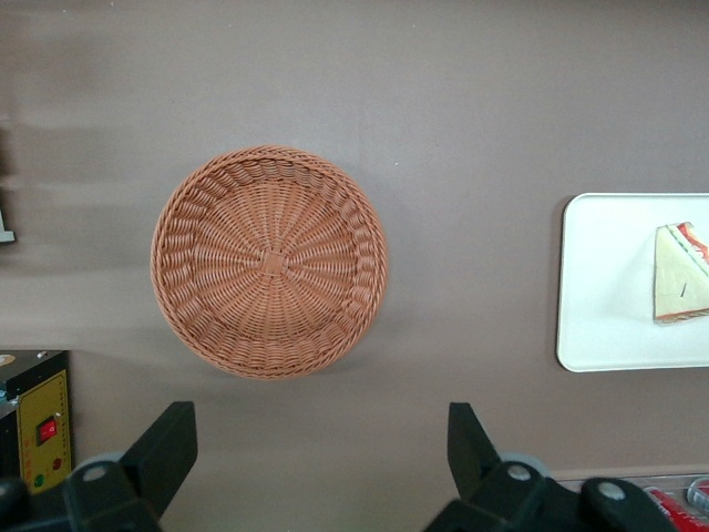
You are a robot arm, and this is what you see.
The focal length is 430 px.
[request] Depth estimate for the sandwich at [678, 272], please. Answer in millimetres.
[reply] approximately 639 millimetres
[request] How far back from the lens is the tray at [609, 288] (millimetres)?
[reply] approximately 639 millimetres
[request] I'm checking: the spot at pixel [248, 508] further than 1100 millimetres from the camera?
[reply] no
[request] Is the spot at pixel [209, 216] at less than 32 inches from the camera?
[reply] yes
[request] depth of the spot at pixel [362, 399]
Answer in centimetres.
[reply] approximately 62.7 centimetres
